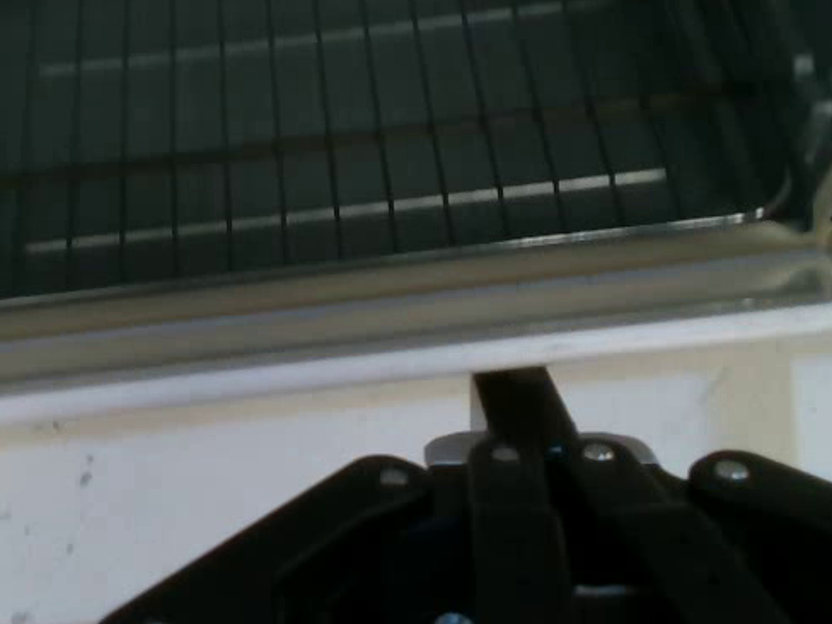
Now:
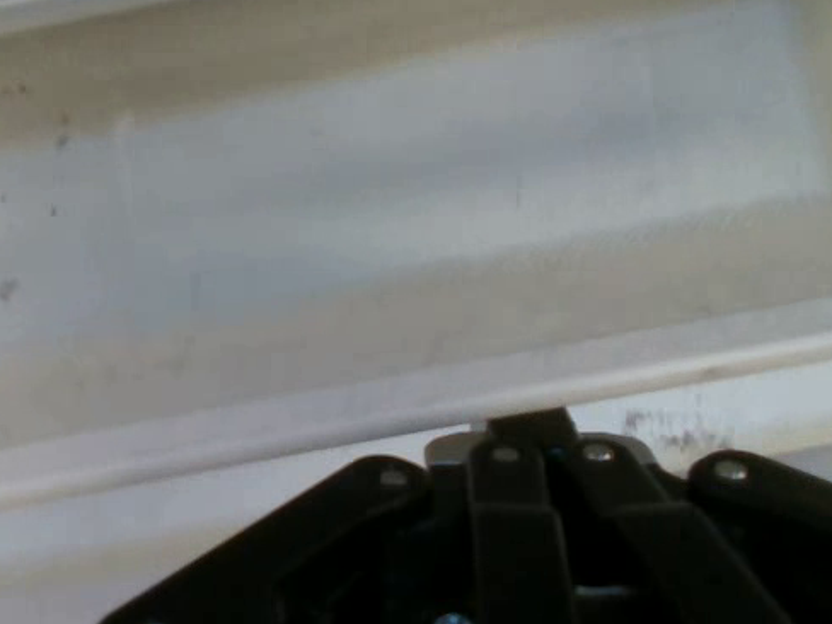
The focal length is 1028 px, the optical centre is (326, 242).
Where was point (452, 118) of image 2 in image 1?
hidden
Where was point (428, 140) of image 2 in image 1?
hidden
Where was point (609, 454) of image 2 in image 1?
on the gripper
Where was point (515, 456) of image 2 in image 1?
on the gripper
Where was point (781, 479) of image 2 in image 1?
on the gripper
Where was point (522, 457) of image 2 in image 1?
on the gripper
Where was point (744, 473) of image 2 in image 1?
on the gripper
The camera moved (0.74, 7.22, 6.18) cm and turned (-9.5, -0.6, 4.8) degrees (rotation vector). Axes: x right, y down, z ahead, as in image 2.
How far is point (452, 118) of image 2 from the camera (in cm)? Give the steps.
Match in image 1: hidden, so can't triangulate
Depth ≈ 36.6 cm
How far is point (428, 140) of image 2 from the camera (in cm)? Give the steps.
Match in image 1: hidden, so can't triangulate
Depth ≈ 36.4 cm
